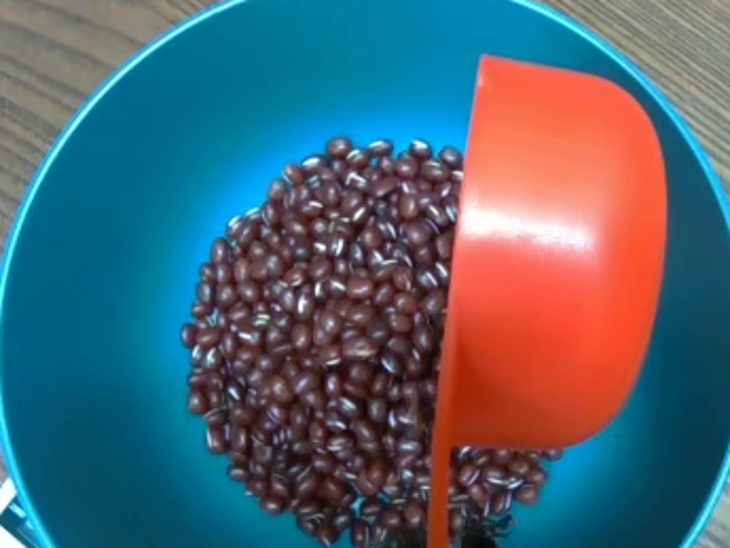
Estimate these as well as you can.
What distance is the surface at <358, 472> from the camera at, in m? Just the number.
0.192
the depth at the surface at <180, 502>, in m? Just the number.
0.186
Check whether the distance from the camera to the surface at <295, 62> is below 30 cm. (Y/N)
Y
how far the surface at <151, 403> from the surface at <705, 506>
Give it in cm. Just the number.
14.4
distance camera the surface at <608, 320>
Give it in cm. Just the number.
9.4
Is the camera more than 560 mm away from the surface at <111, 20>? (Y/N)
N
